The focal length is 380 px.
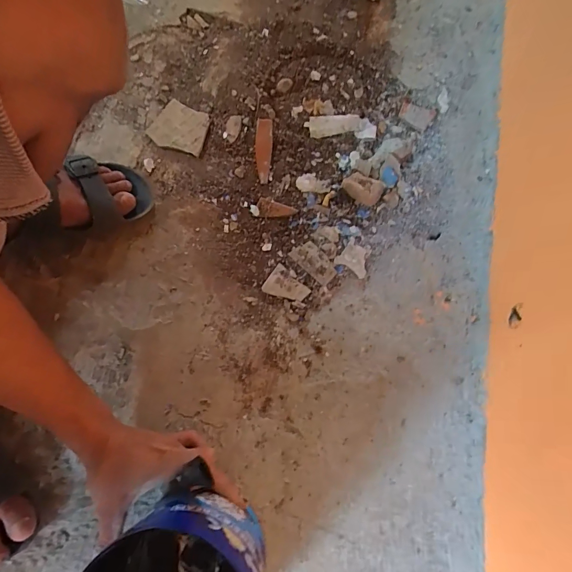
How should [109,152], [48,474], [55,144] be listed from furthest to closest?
1. [109,152]
2. [48,474]
3. [55,144]

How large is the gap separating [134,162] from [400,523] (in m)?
0.59

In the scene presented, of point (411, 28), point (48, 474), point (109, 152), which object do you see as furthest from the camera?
point (411, 28)

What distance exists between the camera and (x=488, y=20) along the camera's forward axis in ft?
2.09

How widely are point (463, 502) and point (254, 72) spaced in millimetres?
655

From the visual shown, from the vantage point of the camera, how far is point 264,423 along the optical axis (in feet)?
1.53

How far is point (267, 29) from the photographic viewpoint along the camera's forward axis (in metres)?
0.59

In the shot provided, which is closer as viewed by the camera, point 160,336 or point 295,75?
point 160,336

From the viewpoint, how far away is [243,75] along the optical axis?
1.901 ft

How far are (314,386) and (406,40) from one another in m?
0.57

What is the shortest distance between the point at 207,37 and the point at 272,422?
59.2 cm

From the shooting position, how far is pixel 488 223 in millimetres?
542

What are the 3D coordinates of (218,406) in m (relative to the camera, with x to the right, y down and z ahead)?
(-0.084, 0.150, 0.468)

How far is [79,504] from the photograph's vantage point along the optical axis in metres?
0.44

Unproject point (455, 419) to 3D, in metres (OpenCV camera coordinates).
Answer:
(0.214, 0.169, 0.475)

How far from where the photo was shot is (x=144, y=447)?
390mm

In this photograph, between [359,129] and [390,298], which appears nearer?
[390,298]

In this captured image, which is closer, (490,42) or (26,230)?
(26,230)

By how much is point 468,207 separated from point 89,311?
55.2 centimetres

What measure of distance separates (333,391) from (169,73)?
1.775 ft

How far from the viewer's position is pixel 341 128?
22.37 inches

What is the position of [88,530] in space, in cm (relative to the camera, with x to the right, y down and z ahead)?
(-22.6, 28.0, 43.0)

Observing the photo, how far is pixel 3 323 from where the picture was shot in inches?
11.90
